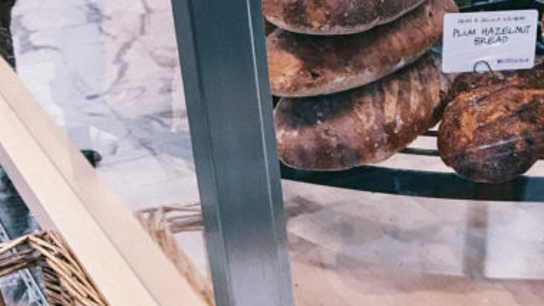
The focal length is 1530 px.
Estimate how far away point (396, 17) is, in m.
1.75
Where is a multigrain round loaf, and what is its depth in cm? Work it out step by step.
Position in the image: (353, 53)
Endpoints: (270, 78), (455, 10)
Apparent span = √((455 − 270)² + (78 − 10)²) = 197 px
True span ≈ 22.5 cm
Distance = focal length × true span / apparent span = 1530 × 22.5 / 197 = 174.7 cm
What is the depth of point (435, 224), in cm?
212.8
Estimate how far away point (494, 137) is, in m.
1.82
